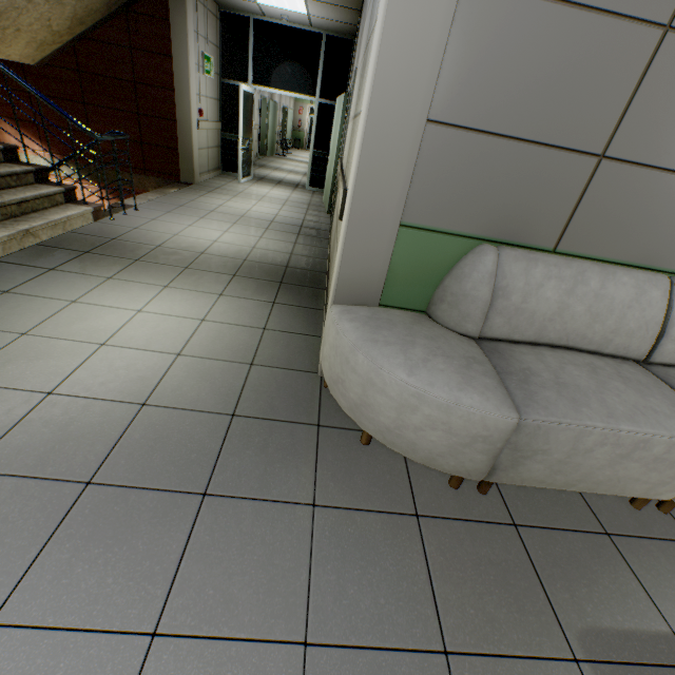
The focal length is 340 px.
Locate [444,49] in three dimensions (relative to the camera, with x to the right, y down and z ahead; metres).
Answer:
(0.47, -1.26, 1.47)

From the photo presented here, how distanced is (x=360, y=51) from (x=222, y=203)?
3.38m

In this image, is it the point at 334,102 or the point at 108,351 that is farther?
the point at 334,102

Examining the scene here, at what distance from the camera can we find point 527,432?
4.88 feet

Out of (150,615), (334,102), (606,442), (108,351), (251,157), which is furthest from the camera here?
(251,157)

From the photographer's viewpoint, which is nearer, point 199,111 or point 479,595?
point 479,595

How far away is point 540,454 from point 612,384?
577 millimetres

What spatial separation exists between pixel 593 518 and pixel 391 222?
1.90 metres

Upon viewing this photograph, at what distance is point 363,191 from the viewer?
1.77 meters

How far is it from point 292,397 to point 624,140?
7.37ft

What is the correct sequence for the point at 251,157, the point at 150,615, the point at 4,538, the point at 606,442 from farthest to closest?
the point at 251,157 → the point at 606,442 → the point at 4,538 → the point at 150,615

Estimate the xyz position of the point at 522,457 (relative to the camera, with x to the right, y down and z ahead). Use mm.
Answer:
(856, 554, 1561)

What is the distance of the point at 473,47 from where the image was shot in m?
1.49

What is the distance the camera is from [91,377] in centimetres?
202

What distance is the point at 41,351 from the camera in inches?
84.0

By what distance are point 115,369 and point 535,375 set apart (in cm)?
241

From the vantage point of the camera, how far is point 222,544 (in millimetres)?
1369

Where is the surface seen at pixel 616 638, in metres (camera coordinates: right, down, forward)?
(1.09, 1.18, 1.32)

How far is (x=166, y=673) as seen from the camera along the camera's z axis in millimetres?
1038

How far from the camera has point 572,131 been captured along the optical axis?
65.2 inches

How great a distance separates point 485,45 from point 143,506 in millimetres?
2496

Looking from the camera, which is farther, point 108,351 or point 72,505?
point 108,351

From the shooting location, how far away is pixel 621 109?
161 cm
